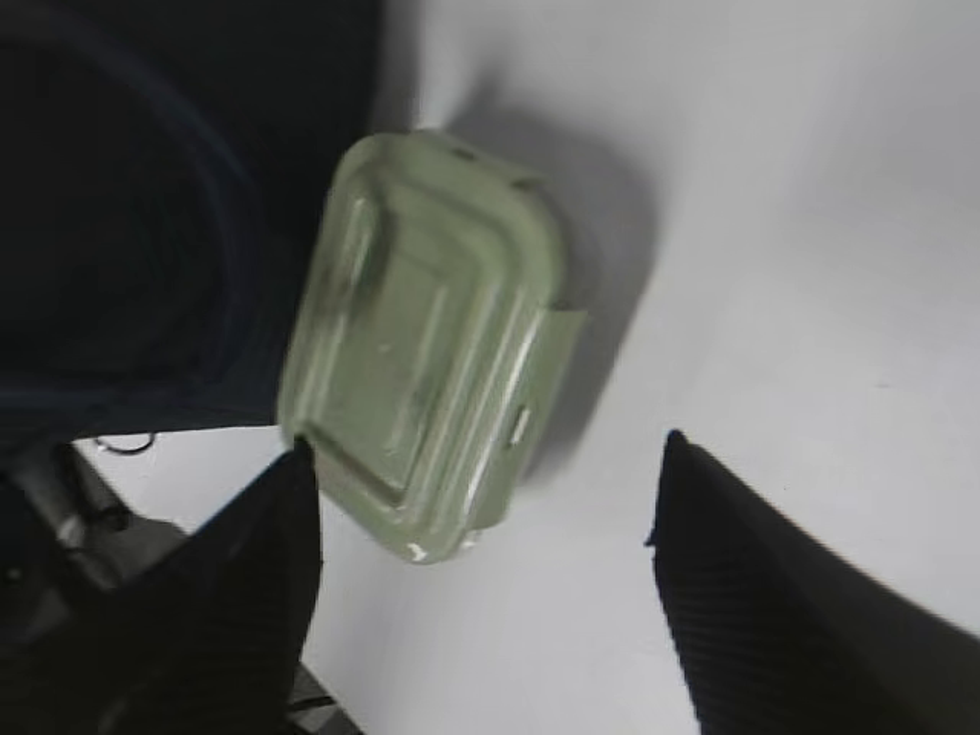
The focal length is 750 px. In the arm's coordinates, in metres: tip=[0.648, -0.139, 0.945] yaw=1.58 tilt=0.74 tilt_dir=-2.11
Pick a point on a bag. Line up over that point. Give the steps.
Bag: at (153, 199)
Where the gripper would land: (772, 391)
Error right in the image ≈ -0.161 m
Error up in the image ≈ 0.062 m
Image right, in the arm's axes = (cos(yaw), sin(yaw)) = (cos(1.58), sin(1.58)) = (-0.009, 1.000)
Image up, in the arm's axes = (-sin(yaw), cos(yaw)) = (-1.000, -0.009)
Move = error right × image right + error up × image up = -0.161 × (-0.009, 1.000) + 0.062 × (-1.000, -0.009) = (-0.061, -0.162) m
Goal = tip + move = (0.648, -0.139) + (-0.061, -0.162) = (0.587, -0.301) m
Distance to move = √((-0.061)² + (-0.162)²) = 0.173 m
Already lined up (within 0.02 m)? 0.173 ≥ 0.02, so no
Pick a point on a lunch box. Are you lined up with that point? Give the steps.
Lunch box: at (421, 406)
Where the gripper would land: (772, 391)
Error right in the image ≈ -0.098 m
Error up in the image ≈ -0.006 m
Image right, in the arm's axes = (cos(yaw), sin(yaw)) = (cos(1.58), sin(1.58)) = (-0.009, 1.000)
Image up, in the arm's axes = (-sin(yaw), cos(yaw)) = (-1.000, -0.009)
Move = error right × image right + error up × image up = -0.098 × (-0.009, 1.000) + (-0.006) × (-1.000, -0.009) = (0.007, -0.098) m
Goal = tip + move = (0.648, -0.139) + (0.007, -0.098) = (0.655, -0.237) m
Distance to move = √(0.007² + (-0.098)²) = 0.098 m
Lined up (within 0.02 m)? 0.098 ≥ 0.02, so no
